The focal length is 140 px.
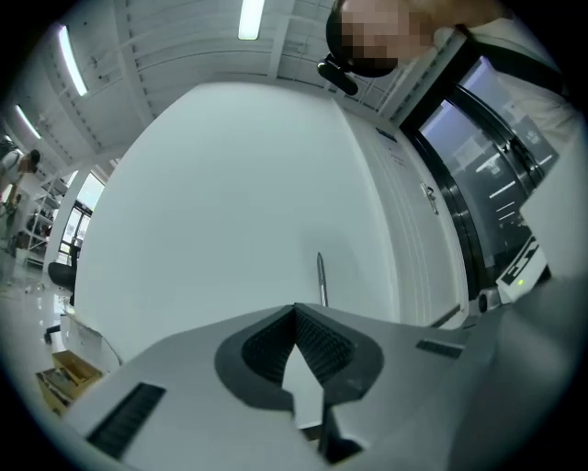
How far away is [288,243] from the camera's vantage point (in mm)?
449

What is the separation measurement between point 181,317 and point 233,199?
0.41 metres

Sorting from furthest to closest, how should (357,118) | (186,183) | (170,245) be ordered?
(357,118) > (186,183) > (170,245)

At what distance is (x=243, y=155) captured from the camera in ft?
1.81

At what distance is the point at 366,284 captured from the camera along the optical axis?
46.8 cm

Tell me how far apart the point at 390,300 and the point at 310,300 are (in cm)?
36.2

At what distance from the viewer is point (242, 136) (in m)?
0.60

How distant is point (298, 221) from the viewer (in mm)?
489

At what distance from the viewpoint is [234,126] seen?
62.5 cm

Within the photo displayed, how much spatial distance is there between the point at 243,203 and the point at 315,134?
0.69m

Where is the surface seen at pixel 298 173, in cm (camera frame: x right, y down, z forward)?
(1.8, -27.6, 58.9)

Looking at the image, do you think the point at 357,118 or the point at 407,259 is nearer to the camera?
the point at 407,259

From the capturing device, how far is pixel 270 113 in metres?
0.76

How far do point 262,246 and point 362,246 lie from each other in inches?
15.36

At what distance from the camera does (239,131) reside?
0.61m

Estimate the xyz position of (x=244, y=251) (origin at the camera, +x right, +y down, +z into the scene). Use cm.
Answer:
(-14.8, 5.0, 40.4)

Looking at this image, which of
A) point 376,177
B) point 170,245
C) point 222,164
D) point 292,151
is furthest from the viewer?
point 376,177

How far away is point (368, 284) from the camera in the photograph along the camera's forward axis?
0.47 meters

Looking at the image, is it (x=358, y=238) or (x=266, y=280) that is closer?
(x=266, y=280)

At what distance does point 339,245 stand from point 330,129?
0.89 meters

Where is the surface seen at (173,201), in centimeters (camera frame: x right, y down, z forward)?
(-43.6, -12.4, 40.1)

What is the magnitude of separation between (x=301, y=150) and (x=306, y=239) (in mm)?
500

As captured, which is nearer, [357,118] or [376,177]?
[376,177]
